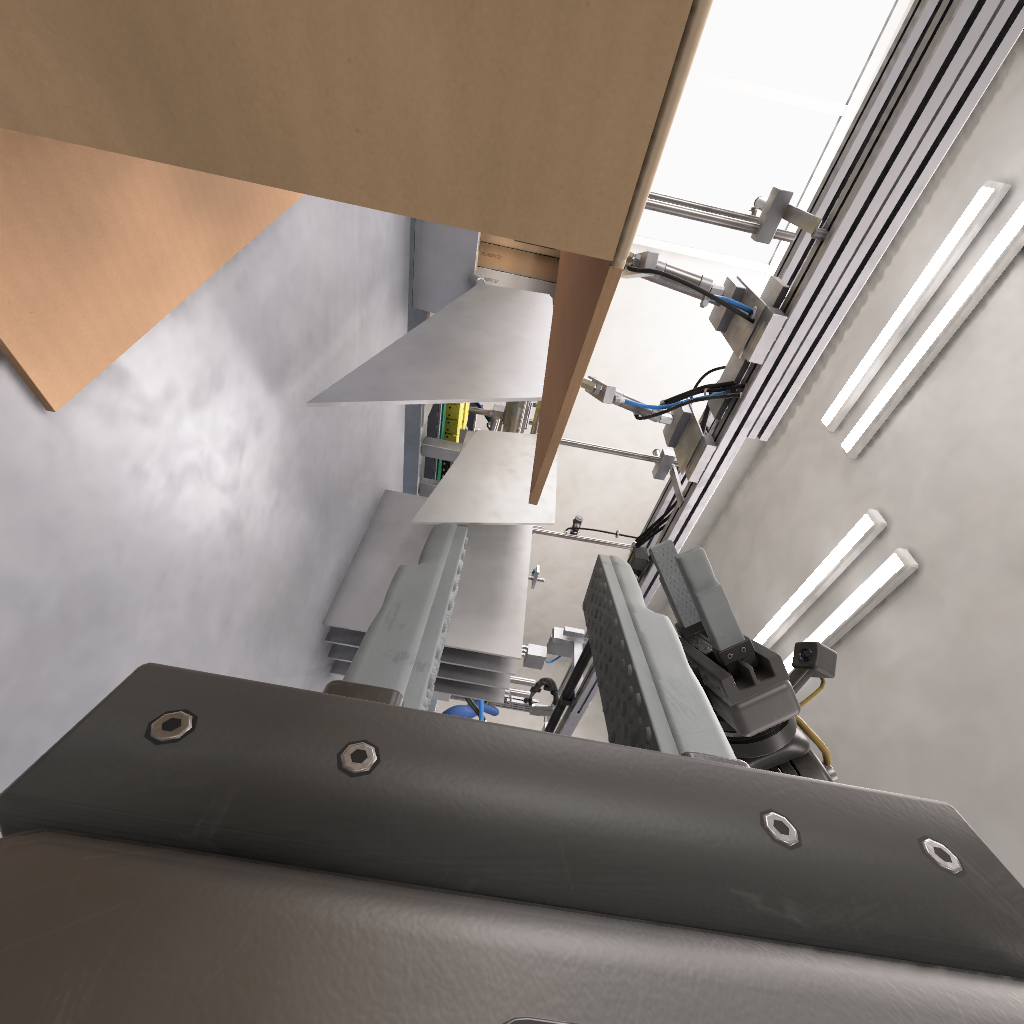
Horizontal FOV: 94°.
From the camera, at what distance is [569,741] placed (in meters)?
0.062

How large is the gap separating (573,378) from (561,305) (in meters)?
0.092

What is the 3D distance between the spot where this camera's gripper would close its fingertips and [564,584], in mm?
5794

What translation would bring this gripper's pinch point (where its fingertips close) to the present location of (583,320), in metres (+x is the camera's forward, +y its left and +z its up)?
(-0.031, -0.013, 0.066)

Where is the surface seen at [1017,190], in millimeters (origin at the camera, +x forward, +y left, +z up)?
(2451, -2589, 1647)

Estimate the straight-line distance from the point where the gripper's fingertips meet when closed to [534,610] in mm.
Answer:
6212

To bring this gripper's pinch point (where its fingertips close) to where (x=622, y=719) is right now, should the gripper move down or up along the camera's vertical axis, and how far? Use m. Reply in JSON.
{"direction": "down", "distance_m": 0.026}

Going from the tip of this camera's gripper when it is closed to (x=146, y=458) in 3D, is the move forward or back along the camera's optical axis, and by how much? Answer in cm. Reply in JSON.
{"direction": "forward", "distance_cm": 4.9}

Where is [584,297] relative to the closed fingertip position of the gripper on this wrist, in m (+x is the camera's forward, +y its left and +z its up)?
(-0.023, -0.015, 0.075)

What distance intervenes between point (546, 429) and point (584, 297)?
0.040 m

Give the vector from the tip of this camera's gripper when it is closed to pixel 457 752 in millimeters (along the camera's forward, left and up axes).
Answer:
(-94, 11, -11)

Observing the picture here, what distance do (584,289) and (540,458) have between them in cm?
5.0

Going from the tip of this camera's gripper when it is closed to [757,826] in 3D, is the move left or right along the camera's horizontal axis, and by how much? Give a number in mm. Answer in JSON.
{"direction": "right", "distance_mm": 24}

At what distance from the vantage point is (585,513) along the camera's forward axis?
5081 mm

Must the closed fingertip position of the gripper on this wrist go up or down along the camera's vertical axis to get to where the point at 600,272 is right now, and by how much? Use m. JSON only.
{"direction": "up", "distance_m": 0.072}

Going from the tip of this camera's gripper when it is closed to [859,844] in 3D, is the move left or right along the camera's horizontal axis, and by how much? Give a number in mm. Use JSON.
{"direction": "right", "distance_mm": 37}

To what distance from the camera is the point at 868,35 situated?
2647 mm

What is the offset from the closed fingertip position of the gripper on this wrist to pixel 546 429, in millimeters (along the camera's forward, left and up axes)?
(1, -6, 44)

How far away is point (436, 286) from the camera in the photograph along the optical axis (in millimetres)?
567

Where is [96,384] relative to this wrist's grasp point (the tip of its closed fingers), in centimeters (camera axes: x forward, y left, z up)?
(1.8, 15.2, 6.3)
